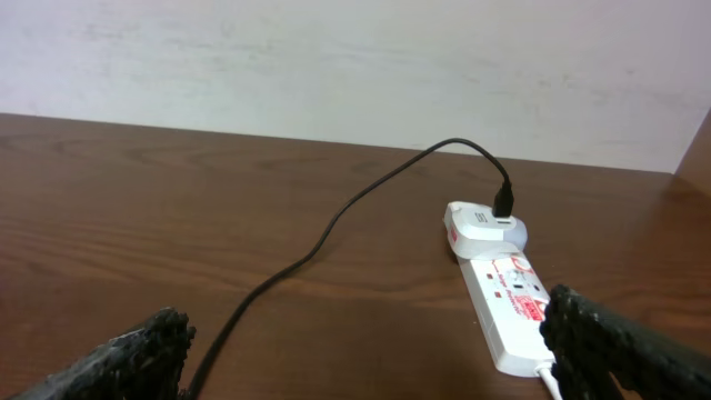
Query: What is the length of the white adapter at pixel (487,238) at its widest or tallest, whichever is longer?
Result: 15.6 centimetres.
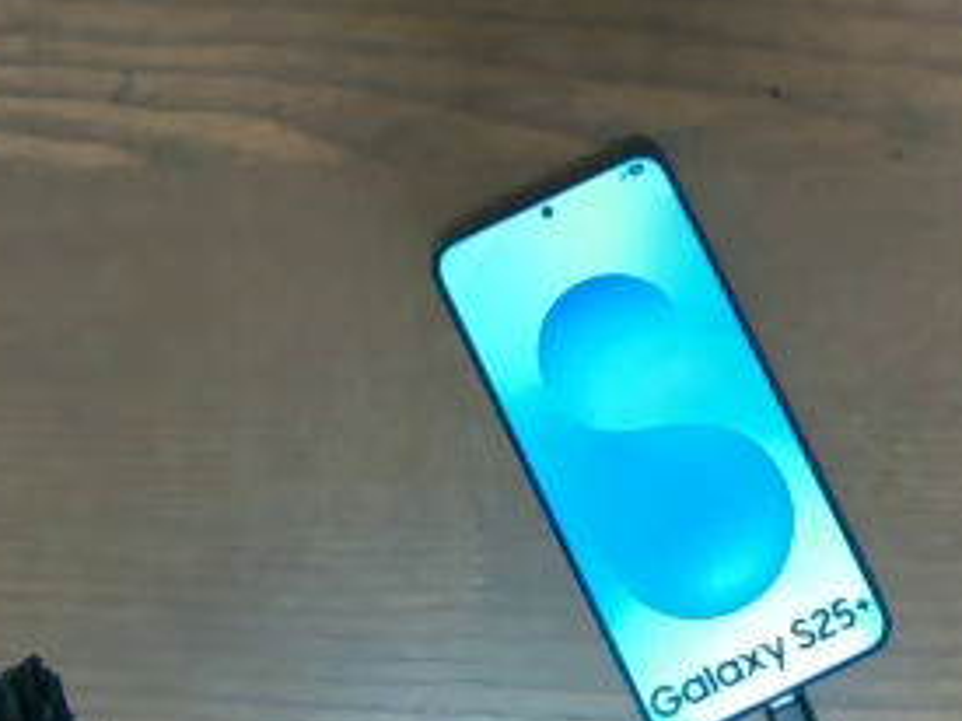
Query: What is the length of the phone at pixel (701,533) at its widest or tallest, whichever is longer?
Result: 16.0 centimetres.
